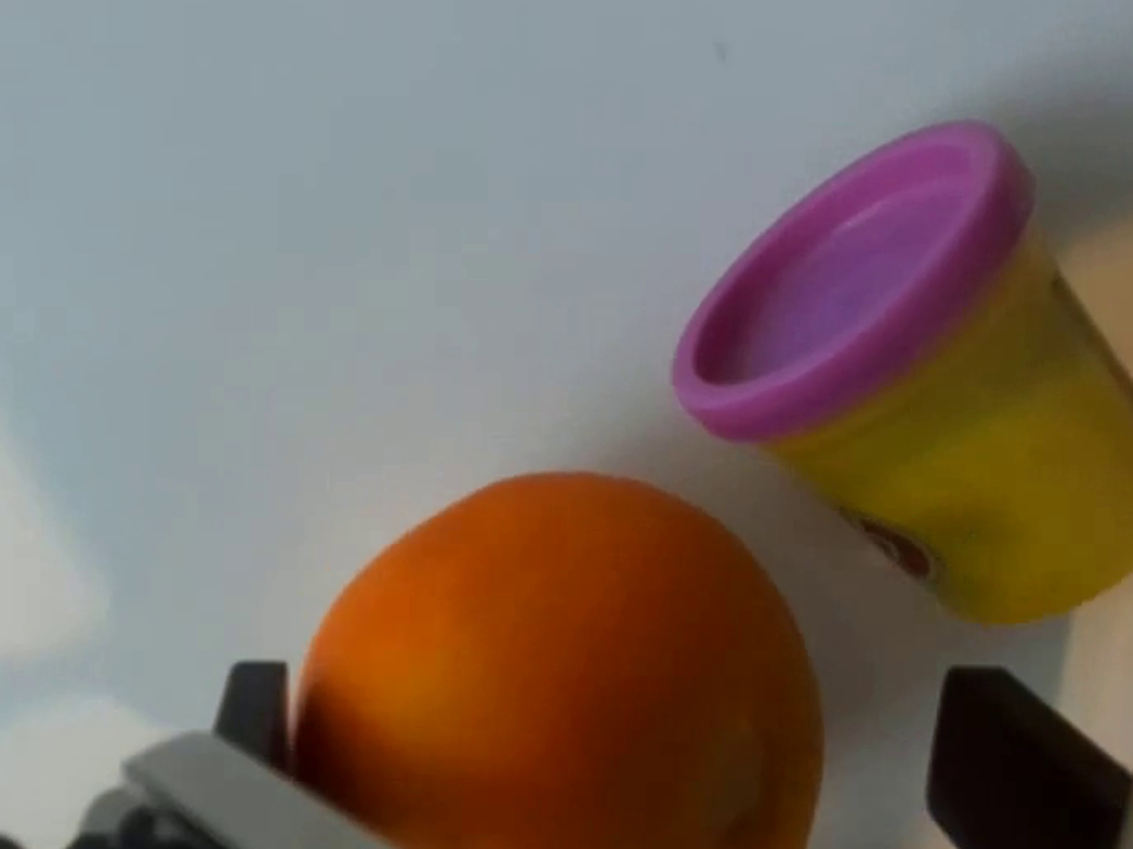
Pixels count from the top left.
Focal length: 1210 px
Q: Can you tell how far the orange is from the camera, in mm? Format: JSON
A: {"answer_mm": 147}
Q: The purple-lidded modelling-dough tub: how long, in mm? Format: JSON
A: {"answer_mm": 67}
Q: how far the orange at [566, 647] from the purple-lidded modelling-dough tub at [978, 414]
Measure in mm. Format: JSON
A: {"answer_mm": 58}
